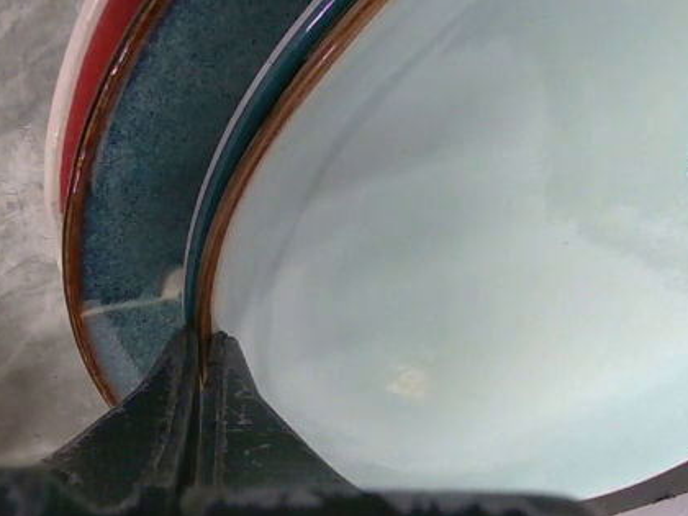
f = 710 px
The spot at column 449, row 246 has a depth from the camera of 6.9 inches.
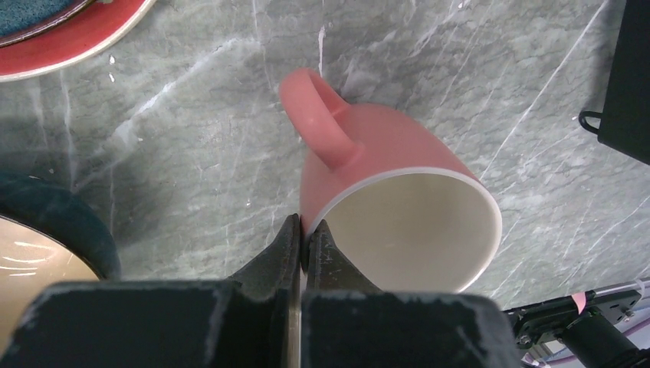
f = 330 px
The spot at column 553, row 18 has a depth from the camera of 8.3 inches.
